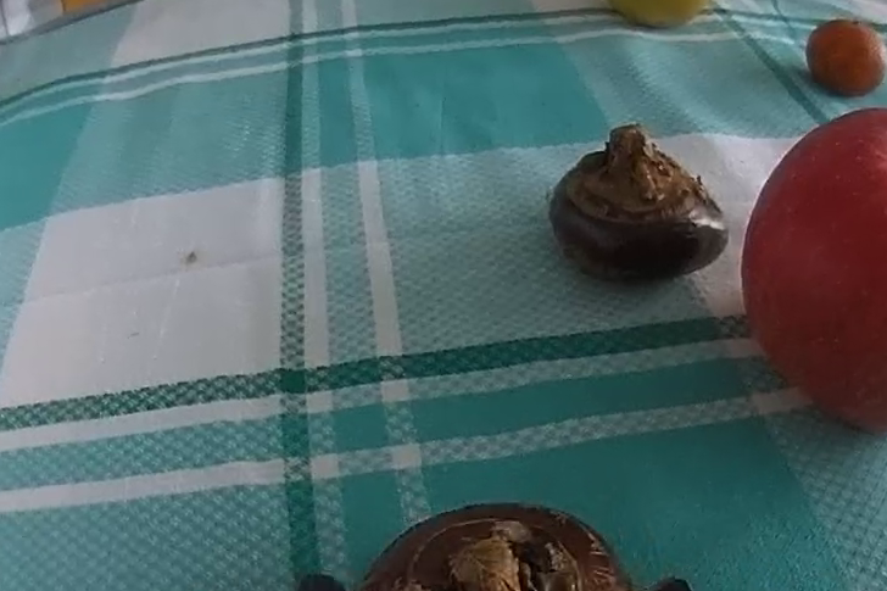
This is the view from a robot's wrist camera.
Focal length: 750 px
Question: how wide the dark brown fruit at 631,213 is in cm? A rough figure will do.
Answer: 4 cm

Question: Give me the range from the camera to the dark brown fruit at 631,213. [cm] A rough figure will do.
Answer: 16 cm

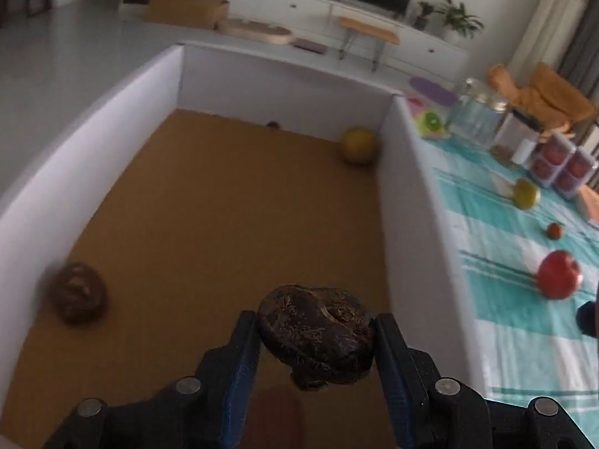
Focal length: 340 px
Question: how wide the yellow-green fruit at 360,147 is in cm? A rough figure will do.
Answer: 5 cm

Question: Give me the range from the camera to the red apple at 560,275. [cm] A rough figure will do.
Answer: 35 cm

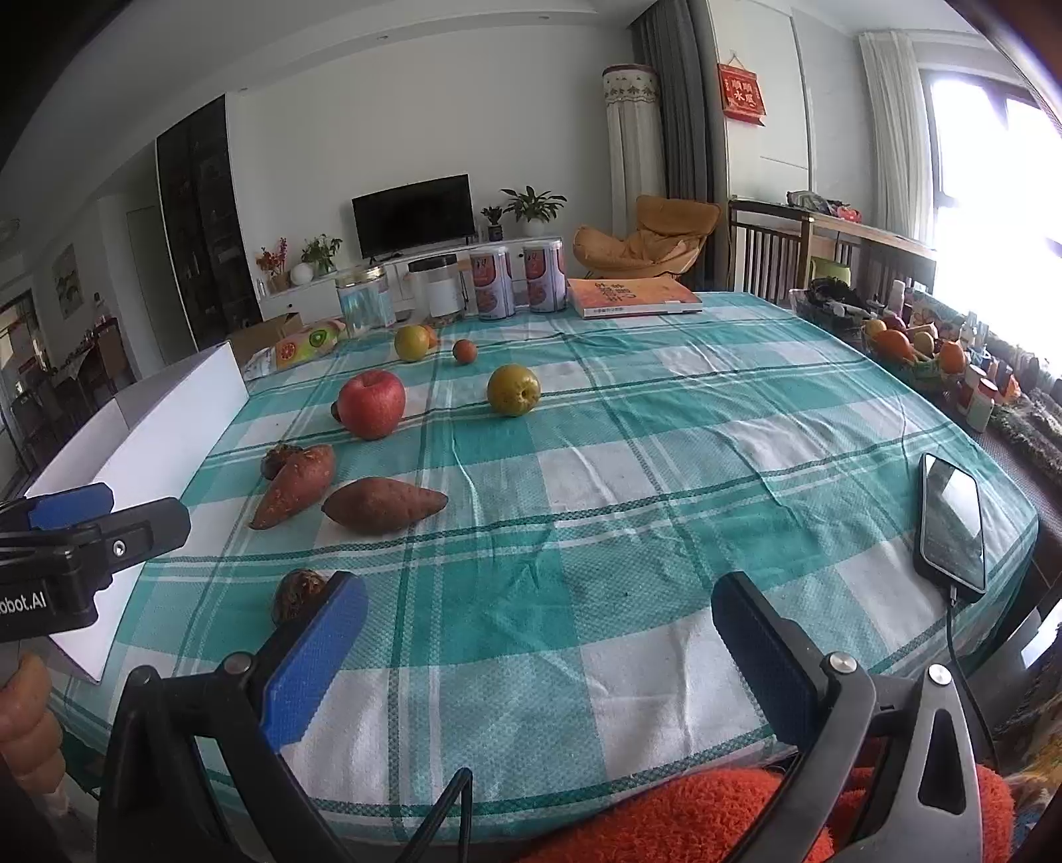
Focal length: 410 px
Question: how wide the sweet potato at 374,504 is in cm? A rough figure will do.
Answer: 4 cm

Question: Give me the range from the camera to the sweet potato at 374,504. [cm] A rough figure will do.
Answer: 25 cm

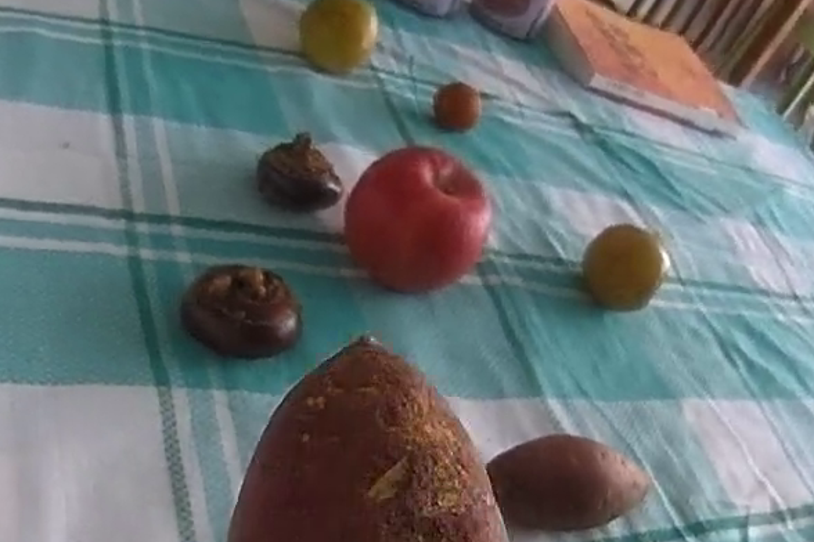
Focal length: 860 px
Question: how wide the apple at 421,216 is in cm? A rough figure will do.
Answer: 7 cm

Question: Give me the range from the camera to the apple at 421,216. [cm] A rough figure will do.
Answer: 37 cm

